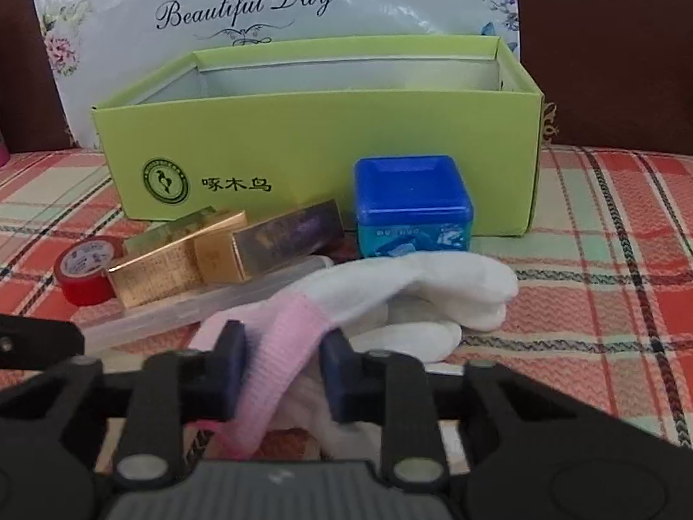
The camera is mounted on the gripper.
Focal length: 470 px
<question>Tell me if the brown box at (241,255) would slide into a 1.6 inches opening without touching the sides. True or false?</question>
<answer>true</answer>
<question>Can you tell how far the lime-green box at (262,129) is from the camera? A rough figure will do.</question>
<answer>Relative to the camera, the lime-green box at (262,129) sits at a depth of 10 inches.</answer>
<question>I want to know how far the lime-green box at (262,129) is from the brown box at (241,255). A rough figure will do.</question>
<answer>Measured in 3D, the distance from the lime-green box at (262,129) to the brown box at (241,255) is 3 inches.</answer>
